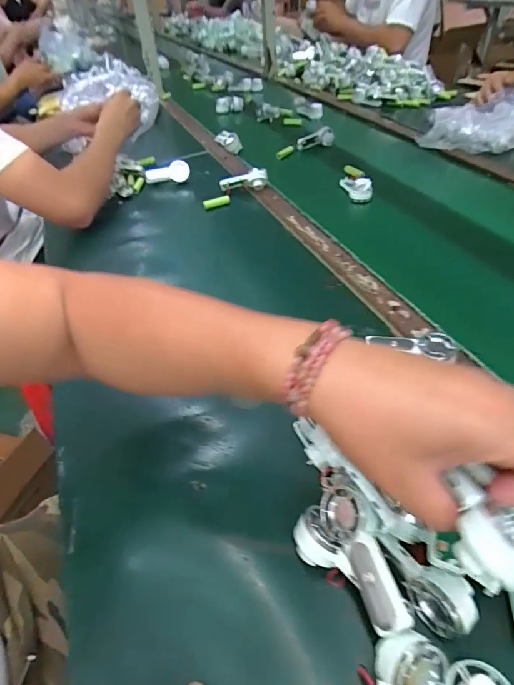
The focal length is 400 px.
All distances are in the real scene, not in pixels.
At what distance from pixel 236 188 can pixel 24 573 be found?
707 millimetres

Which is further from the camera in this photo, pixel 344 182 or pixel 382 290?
pixel 344 182

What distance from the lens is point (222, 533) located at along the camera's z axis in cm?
34.0

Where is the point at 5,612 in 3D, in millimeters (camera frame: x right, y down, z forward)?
(-236, 254, 377)

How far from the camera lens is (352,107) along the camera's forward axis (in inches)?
44.31

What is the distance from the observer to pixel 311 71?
1.308m

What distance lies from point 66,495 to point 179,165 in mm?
724

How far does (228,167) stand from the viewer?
0.942 meters

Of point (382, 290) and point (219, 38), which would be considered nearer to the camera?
point (382, 290)

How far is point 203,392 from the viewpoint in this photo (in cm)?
29.7

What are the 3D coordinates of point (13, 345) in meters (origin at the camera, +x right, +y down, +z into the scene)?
(-0.174, 0.002, 0.287)

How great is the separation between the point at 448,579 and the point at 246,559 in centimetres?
14.7

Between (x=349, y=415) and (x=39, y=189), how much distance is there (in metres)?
0.685

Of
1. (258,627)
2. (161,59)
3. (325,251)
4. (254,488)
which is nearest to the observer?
(258,627)

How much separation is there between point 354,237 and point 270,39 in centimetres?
159.4

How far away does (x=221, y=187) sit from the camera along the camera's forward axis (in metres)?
0.817

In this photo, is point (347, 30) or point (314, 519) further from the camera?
point (347, 30)

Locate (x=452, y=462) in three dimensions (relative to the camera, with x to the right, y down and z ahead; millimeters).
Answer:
(100, 62, 206)

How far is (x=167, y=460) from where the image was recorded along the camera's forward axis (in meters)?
0.395

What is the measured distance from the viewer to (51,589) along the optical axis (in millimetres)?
435

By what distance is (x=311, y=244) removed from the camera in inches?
25.85

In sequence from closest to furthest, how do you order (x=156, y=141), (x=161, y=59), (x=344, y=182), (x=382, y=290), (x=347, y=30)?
1. (x=382, y=290)
2. (x=344, y=182)
3. (x=156, y=141)
4. (x=347, y=30)
5. (x=161, y=59)

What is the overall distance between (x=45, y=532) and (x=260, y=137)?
1.177 m
